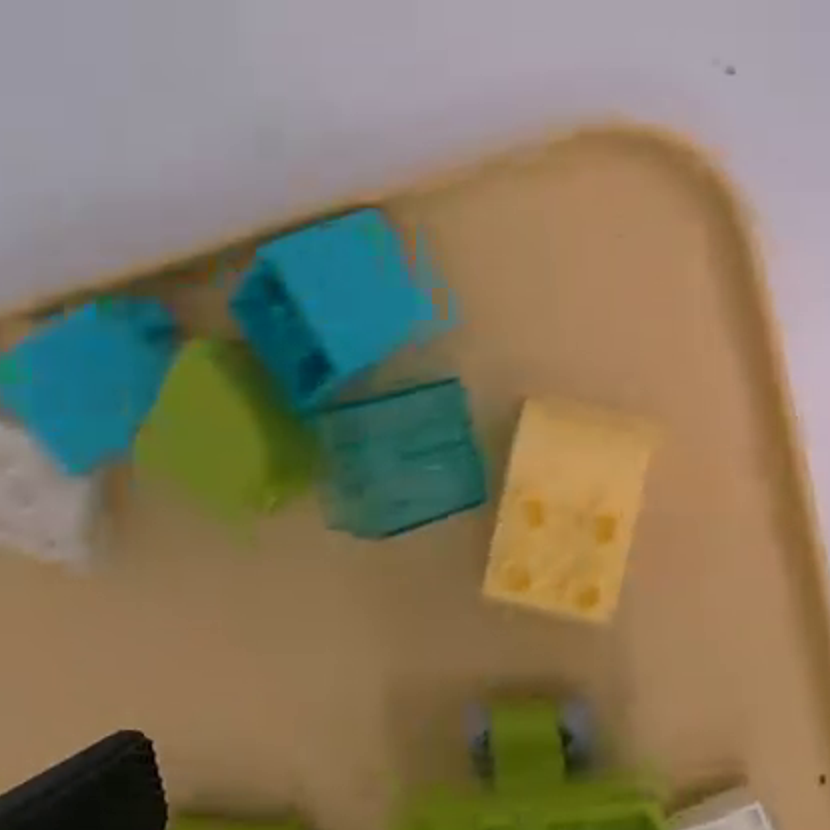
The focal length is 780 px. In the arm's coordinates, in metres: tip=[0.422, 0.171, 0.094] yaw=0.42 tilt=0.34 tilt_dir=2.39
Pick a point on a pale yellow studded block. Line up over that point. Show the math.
Pale yellow studded block: pixel (581, 459)
Going straight down, the gripper lands at: (586, 576)
Gap right in the picture ≈ -0.002 m
Gap up in the picture ≈ 0.028 m
Picture right, in the arm's axes = (cos(yaw), sin(yaw)) = (cos(0.42), sin(0.42)) = (0.913, 0.408)
Picture up, in the arm's axes = (-sin(yaw), cos(yaw)) = (-0.408, 0.913)
Move = gap right × picture right + gap up × picture up = -0.002 × (0.913, 0.408) + 0.028 × (-0.408, 0.913) = (-0.013, 0.025) m
Goal = tip + move = (0.422, 0.171) + (-0.013, 0.025) = (0.409, 0.196) m
Length of the move = √((-0.013)² + 0.025²) = 0.028 m
Lined up to begin with (within 0.02 m)? 0.028 ≥ 0.02, so no
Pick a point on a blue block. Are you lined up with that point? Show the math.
Blue block: pixel (403, 459)
Going straight down, the gripper lands at: (586, 576)
Gap right in the picture ≈ -0.044 m
Gap up in the picture ≈ 0.029 m
Picture right, in the arm's axes = (cos(yaw), sin(yaw)) = (cos(0.42), sin(0.42)) = (0.913, 0.408)
Picture up, in the arm's axes = (-sin(yaw), cos(yaw)) = (-0.408, 0.913)
Move = gap right × picture right + gap up × picture up = -0.044 × (0.913, 0.408) + 0.029 × (-0.408, 0.913) = (-0.052, 0.009) m
Goal = tip + move = (0.422, 0.171) + (-0.052, 0.009) = (0.370, 0.180) m
Length of the move = √((-0.052)² + 0.009²) = 0.053 m
Lined up (within 0.02 m)? 0.053 ≥ 0.02, so no
